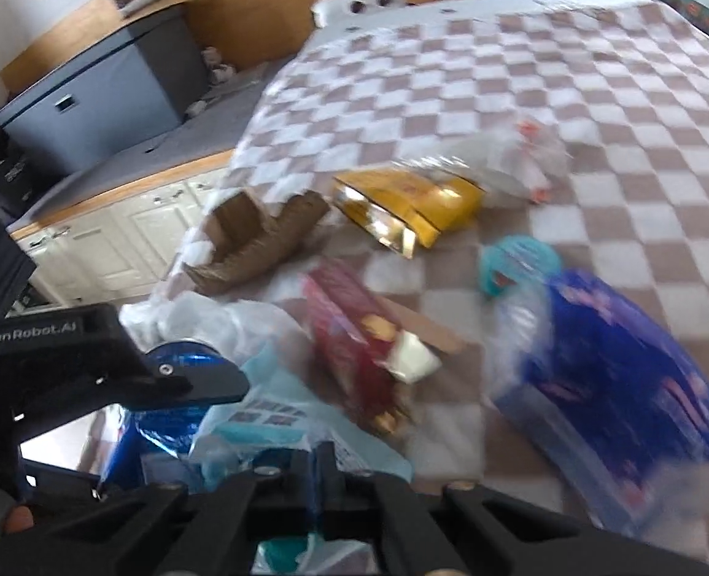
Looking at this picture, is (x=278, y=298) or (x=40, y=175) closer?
(x=278, y=298)

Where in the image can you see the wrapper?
(270, 422)

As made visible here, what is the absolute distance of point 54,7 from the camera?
1261 mm

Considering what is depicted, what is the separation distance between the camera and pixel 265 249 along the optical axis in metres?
0.32

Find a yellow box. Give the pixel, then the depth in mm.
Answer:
(411, 204), 302 mm

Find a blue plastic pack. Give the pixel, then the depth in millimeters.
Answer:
(614, 367), 177 millimeters

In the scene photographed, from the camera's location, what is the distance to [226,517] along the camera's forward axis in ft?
0.23

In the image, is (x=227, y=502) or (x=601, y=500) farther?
(x=601, y=500)

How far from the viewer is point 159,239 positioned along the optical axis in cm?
140.7

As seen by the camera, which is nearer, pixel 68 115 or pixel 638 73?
pixel 638 73

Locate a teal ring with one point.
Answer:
[516,263]

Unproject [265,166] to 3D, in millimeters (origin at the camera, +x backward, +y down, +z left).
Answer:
(-463, -129, 91)

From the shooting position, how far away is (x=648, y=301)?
0.23 m

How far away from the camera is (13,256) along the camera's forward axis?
128.5cm

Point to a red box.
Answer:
(356, 336)

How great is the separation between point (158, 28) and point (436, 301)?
4.579ft

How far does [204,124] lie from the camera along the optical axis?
1.23m

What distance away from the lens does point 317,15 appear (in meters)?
1.00

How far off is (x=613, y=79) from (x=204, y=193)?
3.578 feet

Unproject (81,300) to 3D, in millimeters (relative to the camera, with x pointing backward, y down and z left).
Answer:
(-1724, 28, 1172)

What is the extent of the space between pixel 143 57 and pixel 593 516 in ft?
4.70

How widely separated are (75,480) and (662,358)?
0.849ft
